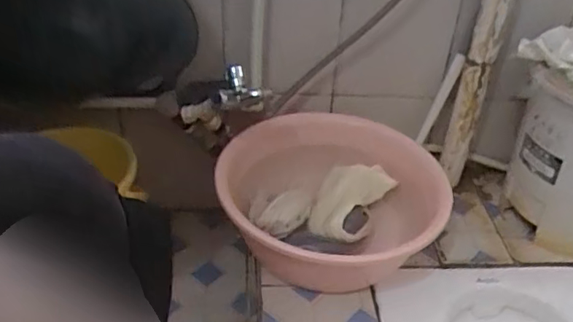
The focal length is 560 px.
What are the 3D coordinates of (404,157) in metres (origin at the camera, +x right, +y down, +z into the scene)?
(0.201, -0.006, 0.953)

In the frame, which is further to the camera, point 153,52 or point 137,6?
point 153,52

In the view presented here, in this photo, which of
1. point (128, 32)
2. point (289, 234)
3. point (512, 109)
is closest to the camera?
point (289, 234)

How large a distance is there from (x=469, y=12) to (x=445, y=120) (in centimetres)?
19.5

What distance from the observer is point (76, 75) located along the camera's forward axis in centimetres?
105.7

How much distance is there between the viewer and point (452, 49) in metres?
0.961

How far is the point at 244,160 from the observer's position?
0.954m

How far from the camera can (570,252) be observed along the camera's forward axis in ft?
3.072

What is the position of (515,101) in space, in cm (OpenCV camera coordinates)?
(42.8, -11.1, 104.9)

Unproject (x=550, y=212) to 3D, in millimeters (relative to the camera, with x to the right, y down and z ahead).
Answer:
(440, 86, 934)

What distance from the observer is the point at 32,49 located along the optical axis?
102.5cm

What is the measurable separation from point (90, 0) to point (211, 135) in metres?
0.287

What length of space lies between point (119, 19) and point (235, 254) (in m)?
0.485

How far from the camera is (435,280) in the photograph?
0.900 metres

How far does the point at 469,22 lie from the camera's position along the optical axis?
950mm

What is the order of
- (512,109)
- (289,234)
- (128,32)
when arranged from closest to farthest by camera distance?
1. (289,234)
2. (128,32)
3. (512,109)

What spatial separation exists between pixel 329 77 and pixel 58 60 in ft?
1.638

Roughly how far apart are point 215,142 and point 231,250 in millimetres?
273

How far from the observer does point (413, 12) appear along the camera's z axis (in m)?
0.929

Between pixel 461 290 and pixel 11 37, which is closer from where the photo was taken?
pixel 461 290

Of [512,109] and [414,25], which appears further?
[512,109]

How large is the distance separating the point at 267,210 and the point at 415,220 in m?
0.226

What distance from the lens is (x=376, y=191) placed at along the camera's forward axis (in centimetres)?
93.9
